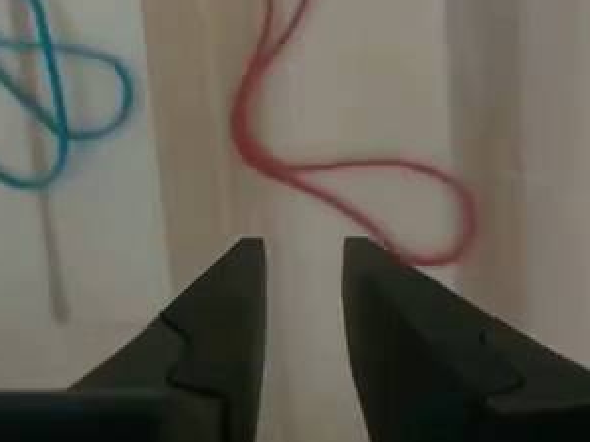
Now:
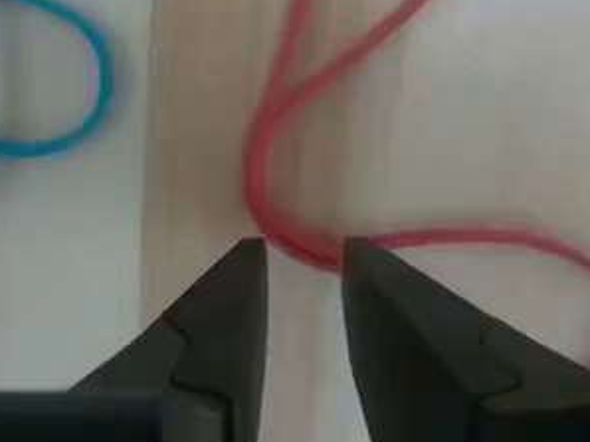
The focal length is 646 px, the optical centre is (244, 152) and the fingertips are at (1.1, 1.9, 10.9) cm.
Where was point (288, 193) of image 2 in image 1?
[259, 135]
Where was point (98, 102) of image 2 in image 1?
[124, 103]
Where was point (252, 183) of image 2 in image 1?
[237, 131]
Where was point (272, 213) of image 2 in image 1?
[251, 149]
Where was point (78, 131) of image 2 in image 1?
[117, 121]
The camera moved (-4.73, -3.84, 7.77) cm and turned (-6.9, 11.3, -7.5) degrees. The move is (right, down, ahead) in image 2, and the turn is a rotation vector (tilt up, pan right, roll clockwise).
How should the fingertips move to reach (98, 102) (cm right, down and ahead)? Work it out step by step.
Same point in image 1: (124, 103)
Lens distortion: small
With the camera's turn undone = (124, 103) rotated by (6.9, -11.3, 7.5) degrees = (-5, -7)
Disparity in y = -7 - 102 = -109 px
Pixels from centre = -7 - 152 = -159 px
Depth = (focal length · move down - pixels from centre · move ahead) / disparity = (646 · (-3.84) - (-159) · 7.77) / (-109) = (-2480.64 - (-1235.43)) / (-109) = -1245.21 / (-109) = 11.4 cm
Right of the camera = (x - centre x) · depth / focal length = (98 - 244) · 11.4 / 646 = -2.6 cm
Down from the camera = (y - centre y) · depth / focal length = (102 - 152) · 11.4 / 646 = -0.9 cm
Offset = (right, down, depth) - fingertips = (-2.6, -0.9, 11.4) - (1.1, 1.9, 10.9) = (-3.7, -2.8, 0.5) cm
Between the fingers? no
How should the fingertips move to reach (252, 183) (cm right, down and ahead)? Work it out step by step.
Same point in image 1: (237, 131)
Lens distortion: small
With the camera's turn undone = (237, 131) rotated by (6.9, -11.3, 7.5) degrees = (115, 42)
Disparity in y = 42 - 183 = -141 px
Pixels from centre = 42 - 152 = -110 px
Depth = (focal length · move down - pixels from centre · move ahead) / disparity = (646 · (-3.84) - (-110) · 7.77) / (-141) = (-2480.64 - (-854.7)) / (-141) = -1625.94 / (-141) = 11.5 cm
Right of the camera = (x - centre x) · depth / focal length = (252 - 244) · 11.5 / 646 = 0.1 cm
Down from the camera = (y - centre y) · depth / focal length = (183 - 152) · 11.5 / 646 = 0.6 cm
Offset = (right, down, depth) - fingertips = (0.1, 0.6, 11.5) - (1.1, 1.9, 10.9) = (-1.0, -1.3, 0.6) cm
Between the fingers? maybe
